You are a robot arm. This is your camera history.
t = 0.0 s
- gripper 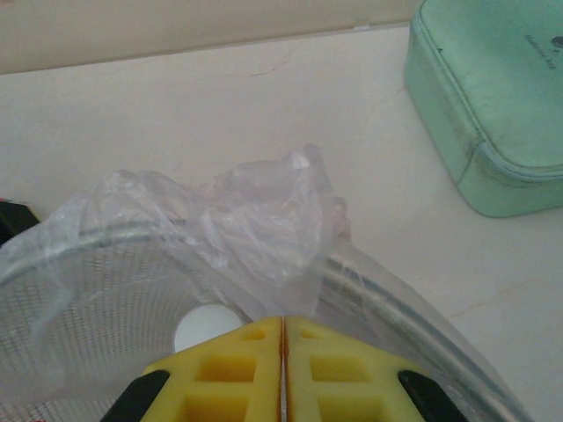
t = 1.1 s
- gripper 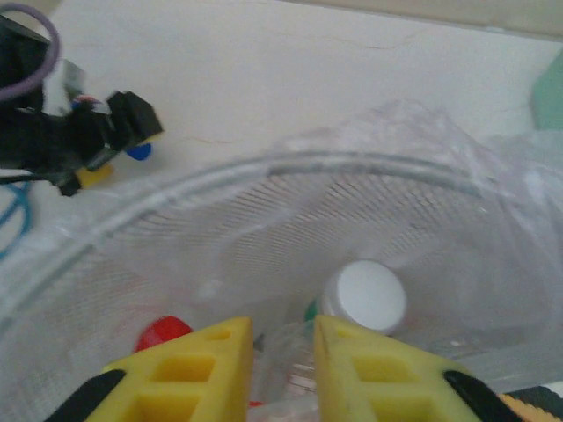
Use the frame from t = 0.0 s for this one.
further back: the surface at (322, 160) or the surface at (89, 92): surface at (89, 92)
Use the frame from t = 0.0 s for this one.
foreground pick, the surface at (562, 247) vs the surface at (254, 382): surface at (254, 382)
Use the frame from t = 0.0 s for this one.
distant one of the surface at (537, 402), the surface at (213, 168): surface at (213, 168)
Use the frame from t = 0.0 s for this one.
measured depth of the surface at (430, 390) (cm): 5.9
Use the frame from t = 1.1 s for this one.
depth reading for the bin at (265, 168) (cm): 11.5
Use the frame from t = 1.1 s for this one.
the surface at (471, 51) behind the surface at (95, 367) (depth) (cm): 31.9
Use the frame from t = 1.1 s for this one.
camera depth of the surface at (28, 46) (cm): 26.3
